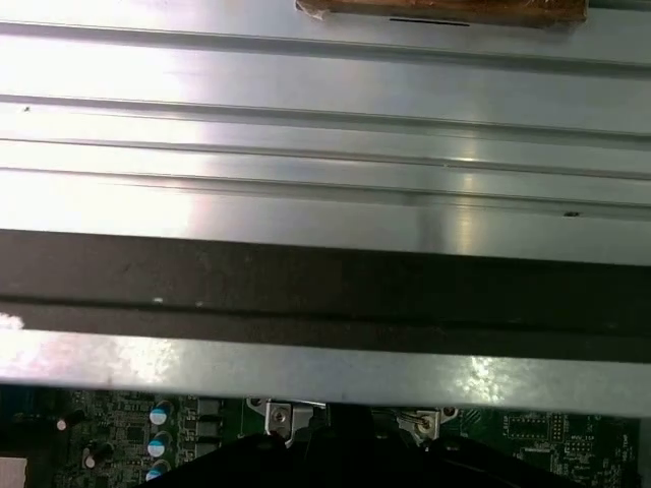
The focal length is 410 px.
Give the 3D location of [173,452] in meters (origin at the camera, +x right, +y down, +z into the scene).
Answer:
(-0.072, 0.099, 0.193)

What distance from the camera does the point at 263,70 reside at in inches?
8.74

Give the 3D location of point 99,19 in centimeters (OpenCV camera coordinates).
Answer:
(-12.4, -12.6, 22.0)

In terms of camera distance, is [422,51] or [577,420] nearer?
[577,420]

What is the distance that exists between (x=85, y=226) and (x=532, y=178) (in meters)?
0.252

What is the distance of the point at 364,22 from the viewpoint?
0.730 feet

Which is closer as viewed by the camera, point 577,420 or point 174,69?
point 577,420

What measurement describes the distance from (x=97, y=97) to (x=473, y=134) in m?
0.210

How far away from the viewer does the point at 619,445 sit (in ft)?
0.648

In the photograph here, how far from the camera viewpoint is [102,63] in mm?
220

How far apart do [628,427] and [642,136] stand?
0.160 metres

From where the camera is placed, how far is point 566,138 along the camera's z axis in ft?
0.748

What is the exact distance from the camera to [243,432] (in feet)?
0.638

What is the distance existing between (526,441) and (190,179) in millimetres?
222

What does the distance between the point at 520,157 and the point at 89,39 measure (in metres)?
0.249

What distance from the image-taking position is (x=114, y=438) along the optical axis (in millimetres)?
193

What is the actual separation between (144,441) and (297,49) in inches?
8.60

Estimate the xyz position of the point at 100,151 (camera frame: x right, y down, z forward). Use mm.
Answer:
(-123, -53, 221)

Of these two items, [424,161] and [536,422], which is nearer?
[536,422]

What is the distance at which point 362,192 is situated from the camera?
22.9 centimetres

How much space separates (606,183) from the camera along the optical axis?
229 mm
